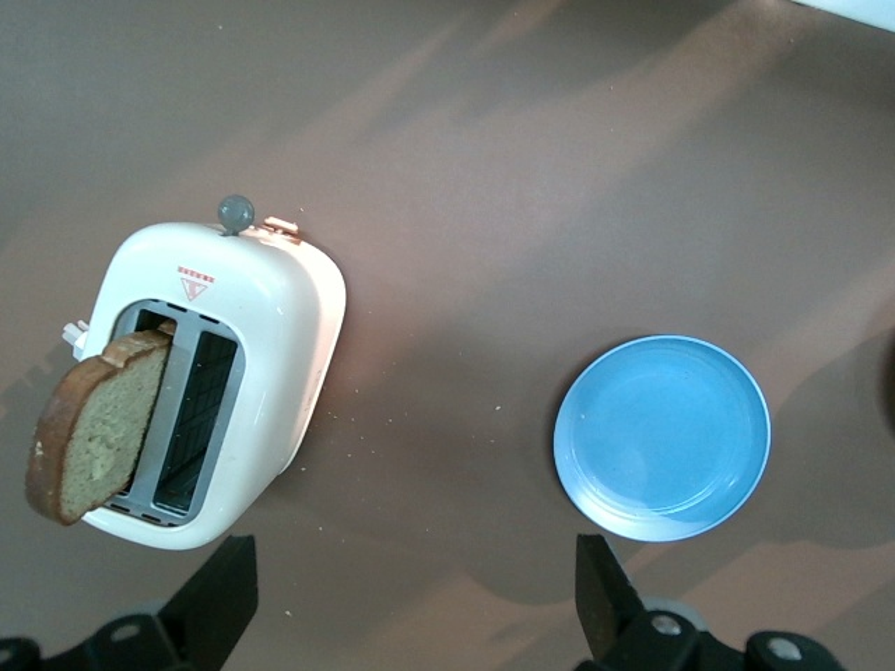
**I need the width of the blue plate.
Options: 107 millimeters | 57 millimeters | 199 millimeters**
199 millimeters

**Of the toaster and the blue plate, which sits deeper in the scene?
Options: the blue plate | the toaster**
the blue plate

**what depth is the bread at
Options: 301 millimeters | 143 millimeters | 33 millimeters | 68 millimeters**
301 millimeters

